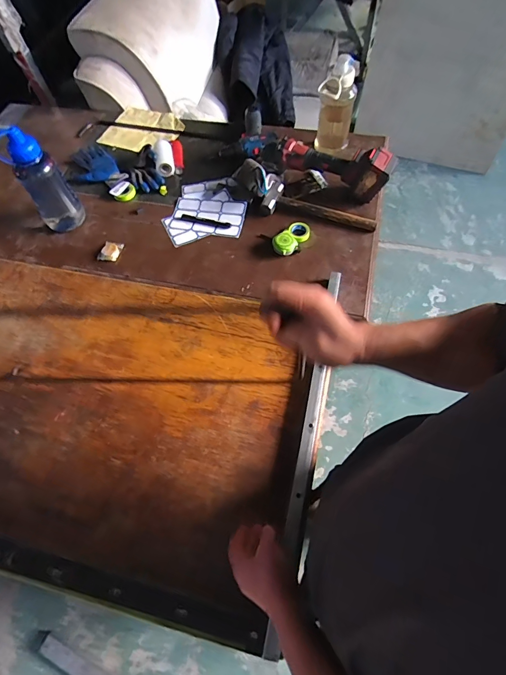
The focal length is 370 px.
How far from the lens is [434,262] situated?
1.819 m

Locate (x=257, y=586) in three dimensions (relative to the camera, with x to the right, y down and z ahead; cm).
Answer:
(0.6, 34.6, 51.1)

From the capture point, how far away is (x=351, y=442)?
1.454 metres

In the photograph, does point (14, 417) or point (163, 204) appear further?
point (163, 204)

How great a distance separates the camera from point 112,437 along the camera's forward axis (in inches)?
29.77

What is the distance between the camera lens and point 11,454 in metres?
0.748

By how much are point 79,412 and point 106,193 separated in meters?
0.696

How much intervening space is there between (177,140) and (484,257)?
1.546 metres

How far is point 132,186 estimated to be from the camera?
3.608 ft

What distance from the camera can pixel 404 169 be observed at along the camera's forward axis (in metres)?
1.999

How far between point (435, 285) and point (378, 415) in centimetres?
71.3

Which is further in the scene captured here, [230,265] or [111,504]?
[230,265]

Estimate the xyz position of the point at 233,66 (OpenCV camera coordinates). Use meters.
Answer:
(-0.092, -1.270, 1.720)

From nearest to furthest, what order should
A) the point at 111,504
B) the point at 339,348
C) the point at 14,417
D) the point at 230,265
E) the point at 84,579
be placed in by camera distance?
the point at 339,348
the point at 84,579
the point at 111,504
the point at 14,417
the point at 230,265

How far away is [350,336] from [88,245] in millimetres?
849

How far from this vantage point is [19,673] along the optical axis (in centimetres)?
115.7

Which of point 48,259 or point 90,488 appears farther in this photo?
point 48,259

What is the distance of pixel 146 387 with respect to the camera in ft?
2.635

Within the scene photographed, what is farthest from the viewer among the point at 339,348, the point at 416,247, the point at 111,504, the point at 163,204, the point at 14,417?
the point at 416,247

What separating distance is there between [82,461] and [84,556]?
169 mm

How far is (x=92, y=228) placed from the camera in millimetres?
1035

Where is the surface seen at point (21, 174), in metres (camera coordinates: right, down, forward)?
(-0.562, -0.396, 0.892)

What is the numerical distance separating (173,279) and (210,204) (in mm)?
274
